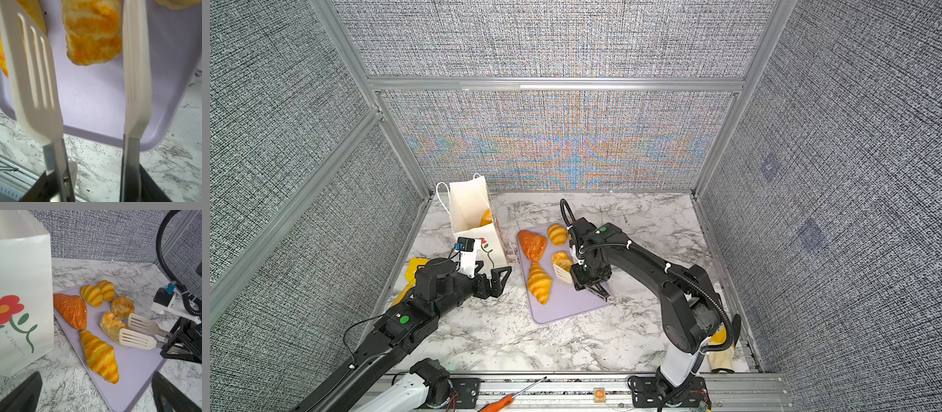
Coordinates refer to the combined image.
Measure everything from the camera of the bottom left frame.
[request] For the next grasp on the round pastry at (122,307), shift left or shift right?
[reply] right
[request] How far must the end effector move forward until its tips are level with the round pastry at (122,307)? Don't use digits.
[reply] two hundred ninety-three millimetres
